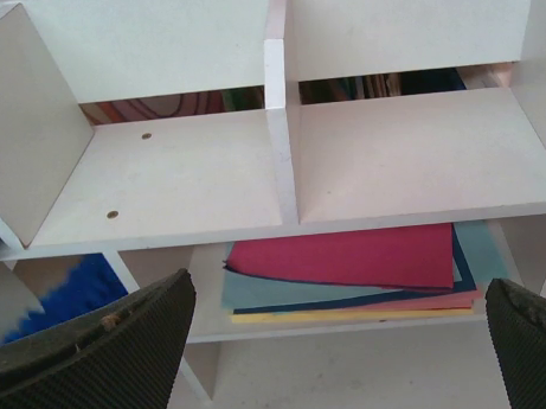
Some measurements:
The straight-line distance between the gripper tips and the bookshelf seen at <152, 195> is 24.2 cm.
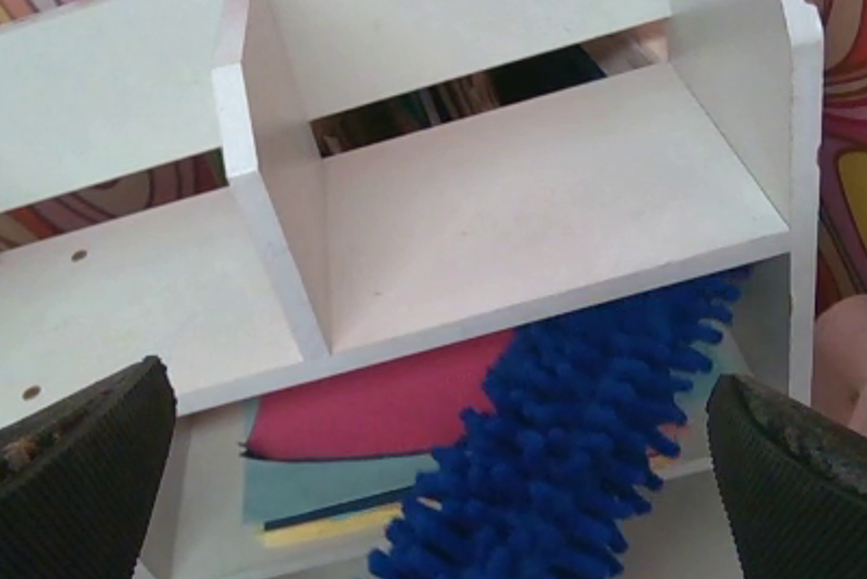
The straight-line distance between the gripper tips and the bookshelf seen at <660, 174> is 24.4 cm.
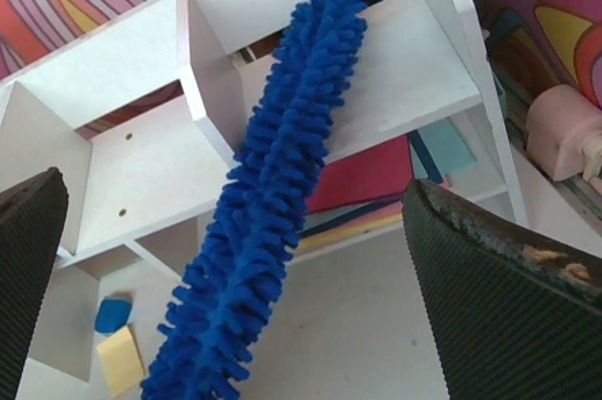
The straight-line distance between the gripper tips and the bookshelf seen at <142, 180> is 37.0 cm.
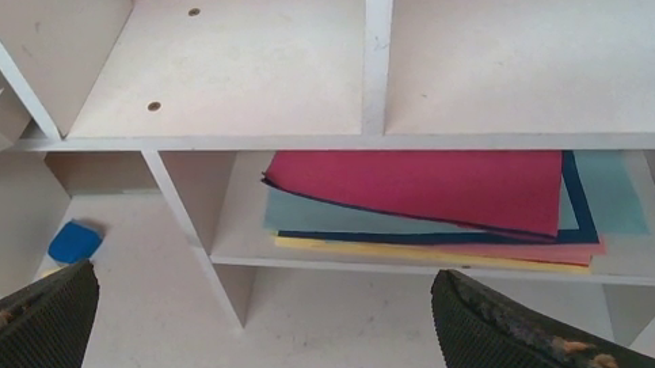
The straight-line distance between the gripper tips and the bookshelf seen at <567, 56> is 23.0 cm.
